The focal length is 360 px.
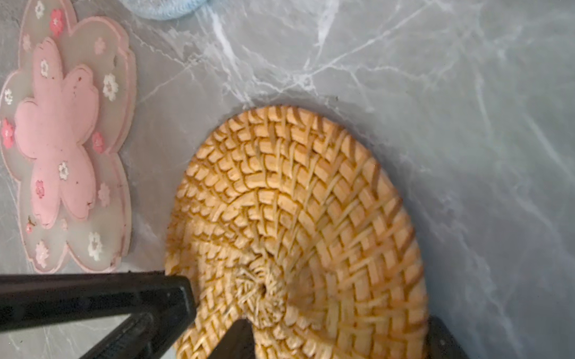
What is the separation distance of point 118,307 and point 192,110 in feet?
0.228

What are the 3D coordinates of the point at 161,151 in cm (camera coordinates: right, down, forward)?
(-5.3, -1.3, 16.5)

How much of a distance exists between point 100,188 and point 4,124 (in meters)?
0.119

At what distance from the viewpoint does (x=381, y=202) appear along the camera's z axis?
95mm

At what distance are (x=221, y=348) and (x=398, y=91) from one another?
74 millimetres

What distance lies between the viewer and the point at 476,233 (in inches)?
3.45

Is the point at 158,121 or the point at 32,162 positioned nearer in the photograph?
the point at 158,121

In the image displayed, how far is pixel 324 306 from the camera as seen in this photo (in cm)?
10.7

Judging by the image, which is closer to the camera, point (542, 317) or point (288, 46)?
point (542, 317)

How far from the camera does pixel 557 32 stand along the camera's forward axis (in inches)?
2.79

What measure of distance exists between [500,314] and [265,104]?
9.2 centimetres

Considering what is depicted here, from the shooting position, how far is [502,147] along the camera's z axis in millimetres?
81

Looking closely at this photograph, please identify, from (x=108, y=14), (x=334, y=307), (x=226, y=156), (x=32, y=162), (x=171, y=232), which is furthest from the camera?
(x=32, y=162)

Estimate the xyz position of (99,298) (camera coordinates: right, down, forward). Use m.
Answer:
(-0.054, 0.032, 0.120)

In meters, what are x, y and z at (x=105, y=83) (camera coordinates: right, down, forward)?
(-0.087, -0.045, 0.184)

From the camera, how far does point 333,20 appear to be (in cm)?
10.6

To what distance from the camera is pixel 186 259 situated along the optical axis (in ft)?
0.482

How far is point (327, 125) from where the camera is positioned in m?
0.105

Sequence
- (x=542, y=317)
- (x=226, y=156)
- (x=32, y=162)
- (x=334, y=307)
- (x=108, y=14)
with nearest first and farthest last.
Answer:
(x=542, y=317) < (x=334, y=307) < (x=226, y=156) < (x=108, y=14) < (x=32, y=162)

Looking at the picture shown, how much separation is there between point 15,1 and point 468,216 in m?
0.293

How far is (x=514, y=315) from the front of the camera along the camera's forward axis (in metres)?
0.085

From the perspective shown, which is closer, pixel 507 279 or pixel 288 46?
pixel 507 279
